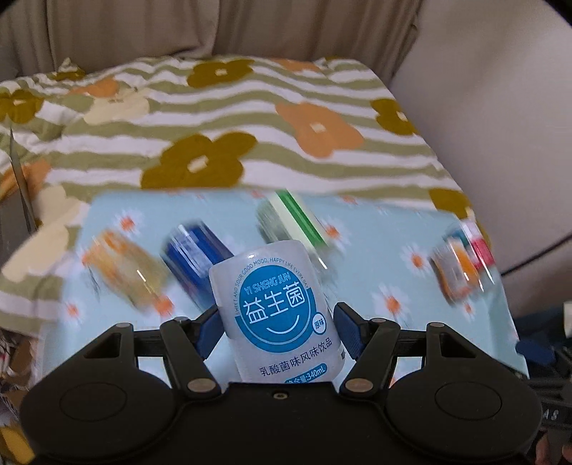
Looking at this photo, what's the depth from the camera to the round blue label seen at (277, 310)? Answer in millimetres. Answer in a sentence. In this image, the depth of the round blue label seen at (277, 310) is roughly 119 millimetres.
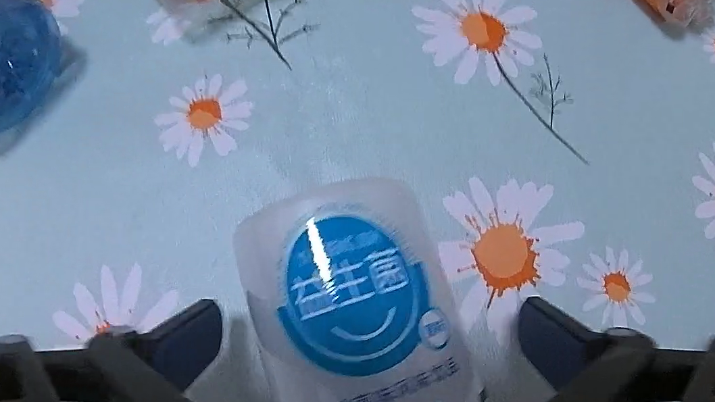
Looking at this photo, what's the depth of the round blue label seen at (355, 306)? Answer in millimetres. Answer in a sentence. In this image, the depth of the round blue label seen at (355, 306) is roughly 118 millimetres.
